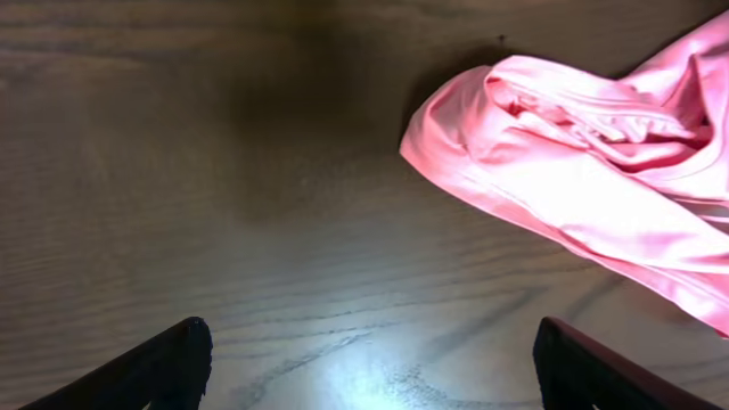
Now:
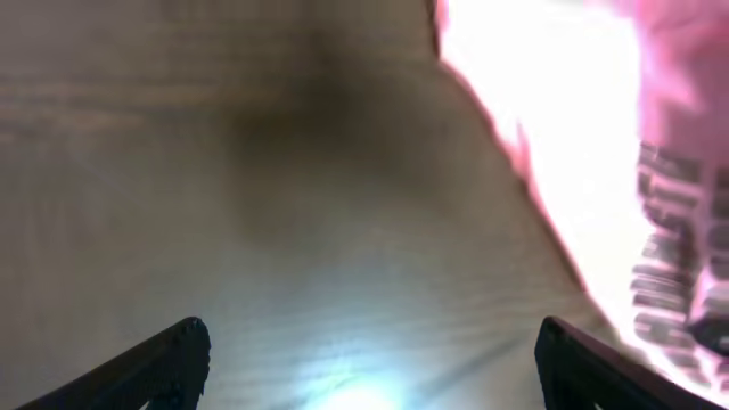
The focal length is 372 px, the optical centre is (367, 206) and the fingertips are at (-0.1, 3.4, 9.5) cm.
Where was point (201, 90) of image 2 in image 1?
[199, 35]
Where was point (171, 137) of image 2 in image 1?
[171, 88]
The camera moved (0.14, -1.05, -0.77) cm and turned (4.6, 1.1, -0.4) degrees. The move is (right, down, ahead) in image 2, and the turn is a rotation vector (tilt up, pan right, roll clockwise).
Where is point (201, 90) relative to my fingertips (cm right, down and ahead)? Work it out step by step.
Same point in image 1: (199, 35)
Lens distortion: small
Without the rotation = (199, 35) rotated by (-4.6, -1.1, 0.4) degrees = (197, 68)
Parallax in y = 68 - 90 = -22 px
Pixels from centre = 68 - 206 = -138 px
Depth = (focal length * move down - pixels from centre * move ahead) / parallax = (372 * (-1.05) - (-138) * (-0.77)) / (-22) = (-390.6 - 106.26) / (-22) = -496.86 / (-22) = 22.6 cm
Right of the camera = (x - centre x) * depth / focal length = (201 - 367) * 22.6 / 372 = -10.1 cm
Down from the camera = (y - centre y) * depth / focal length = (90 - 206) * 22.6 / 372 = -7.0 cm
From the fingertips = (right, down, depth) - fingertips = (-10.1, -7.0, 22.6) - (-0.1, 3.4, 9.5) = (-10.0, -10.4, 13.1) cm
Between the fingers? no
